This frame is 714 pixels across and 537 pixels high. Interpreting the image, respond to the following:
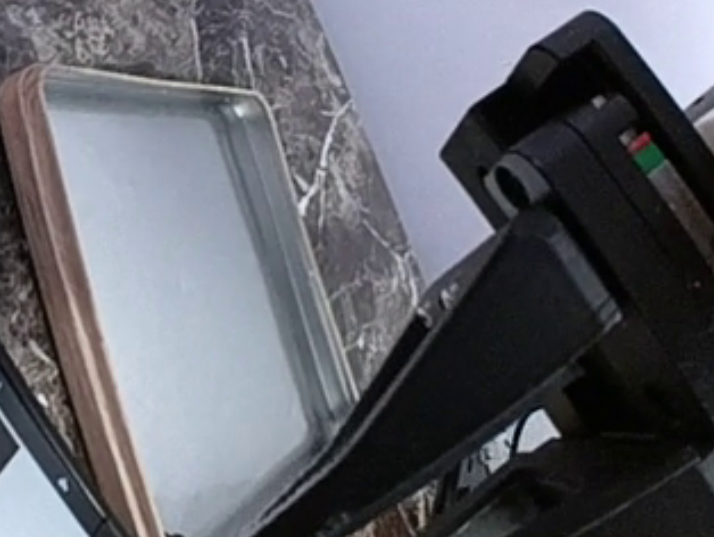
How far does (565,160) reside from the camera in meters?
0.11

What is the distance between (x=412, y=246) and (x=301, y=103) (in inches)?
8.63

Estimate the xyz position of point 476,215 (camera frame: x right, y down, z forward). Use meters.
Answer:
(0.095, -0.042, 0.613)

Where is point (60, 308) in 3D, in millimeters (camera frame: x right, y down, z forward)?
(-82, 11, 205)

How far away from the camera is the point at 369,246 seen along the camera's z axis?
494 millimetres

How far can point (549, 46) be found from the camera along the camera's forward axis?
113mm

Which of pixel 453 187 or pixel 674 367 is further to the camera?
pixel 453 187

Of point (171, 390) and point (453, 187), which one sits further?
point (453, 187)

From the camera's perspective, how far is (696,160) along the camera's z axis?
0.353 feet

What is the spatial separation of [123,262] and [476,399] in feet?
0.56

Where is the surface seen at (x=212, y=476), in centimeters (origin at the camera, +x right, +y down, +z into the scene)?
(-5.0, 7.4, 26.7)

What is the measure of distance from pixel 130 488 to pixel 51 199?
85 millimetres

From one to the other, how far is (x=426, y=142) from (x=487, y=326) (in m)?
0.52

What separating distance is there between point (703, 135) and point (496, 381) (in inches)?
1.96

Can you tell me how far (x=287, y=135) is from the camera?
1.353ft

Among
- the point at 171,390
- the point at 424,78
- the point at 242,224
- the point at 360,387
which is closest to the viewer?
the point at 171,390

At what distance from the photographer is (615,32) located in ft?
0.37

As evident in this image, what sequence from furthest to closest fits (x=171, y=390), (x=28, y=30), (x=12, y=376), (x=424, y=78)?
(x=424, y=78), (x=171, y=390), (x=28, y=30), (x=12, y=376)

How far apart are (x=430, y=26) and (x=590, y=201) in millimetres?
501

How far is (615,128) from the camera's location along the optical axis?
0.11 metres

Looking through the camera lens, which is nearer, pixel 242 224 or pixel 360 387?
pixel 242 224

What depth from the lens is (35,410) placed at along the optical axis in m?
0.17

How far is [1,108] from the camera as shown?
0.666ft
